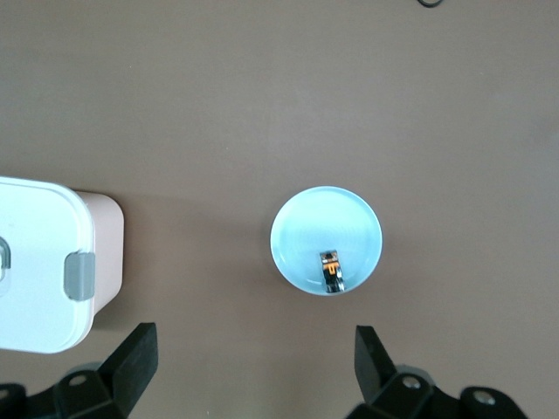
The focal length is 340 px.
Q: Tell me the distance from the viewpoint to the spot at (279, 340).
A: About 610 millimetres
Q: Could you work out the distance between the spot at (279, 340) and the spot at (418, 263)?
A: About 280 millimetres
Q: Report the point-to-point distance between the spot at (313, 213) and the spot at (538, 289).
A: About 405 millimetres
Q: is the spot at (313, 213) more distant from the lens than the spot at (4, 208)
True or false?
A: True
